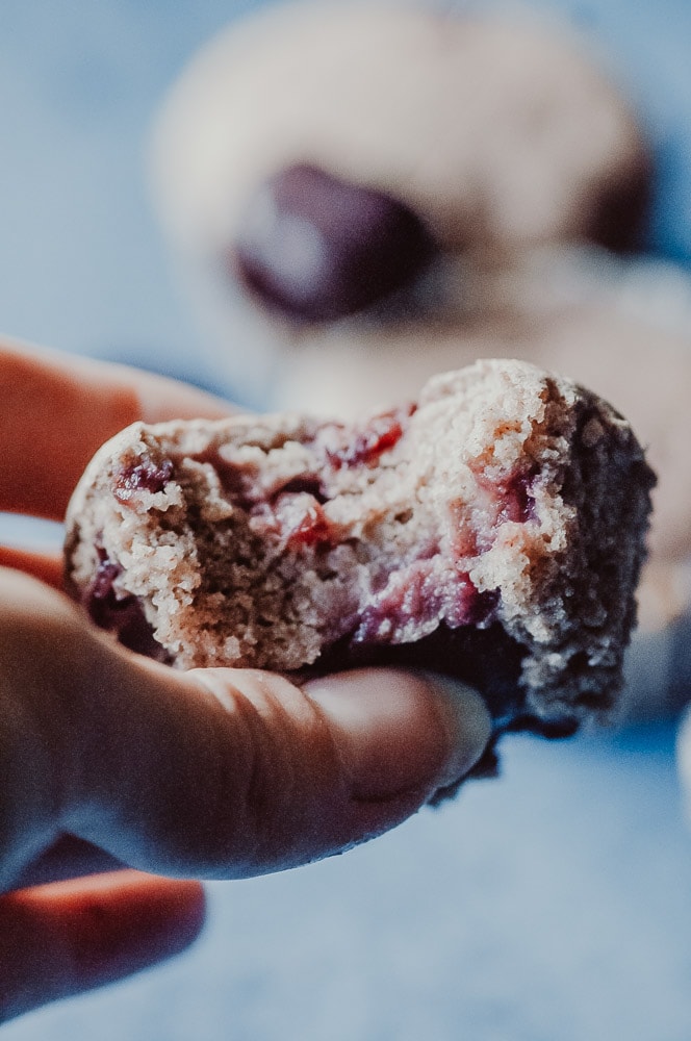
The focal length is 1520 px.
<question>how long is the muffin held in hand located at (382, 540) actually, not in the image
Measure in centimeters. Roughly is fine. Answer in a sentence.</question>
<answer>It's about 6 cm long.</answer>
<question>How far back from the lens is the muffin held in hand located at (382, 540)? Measure in centimeters. Roughly is fine. Answer in a sentence.</question>
<answer>The muffin held in hand located at (382, 540) sits about 16 cm away.</answer>
